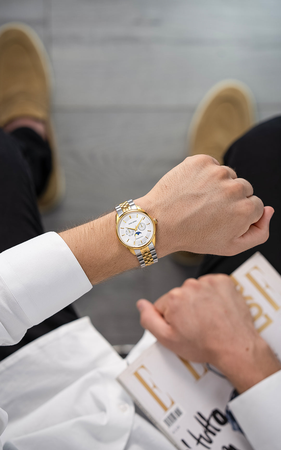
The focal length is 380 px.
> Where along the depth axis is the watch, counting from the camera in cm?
about 35.1 centimetres
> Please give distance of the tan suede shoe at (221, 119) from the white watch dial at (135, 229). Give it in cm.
about 43.1 centimetres
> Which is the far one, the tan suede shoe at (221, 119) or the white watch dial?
the tan suede shoe
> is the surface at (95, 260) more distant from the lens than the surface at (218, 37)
no
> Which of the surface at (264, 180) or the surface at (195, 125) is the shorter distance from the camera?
the surface at (264, 180)
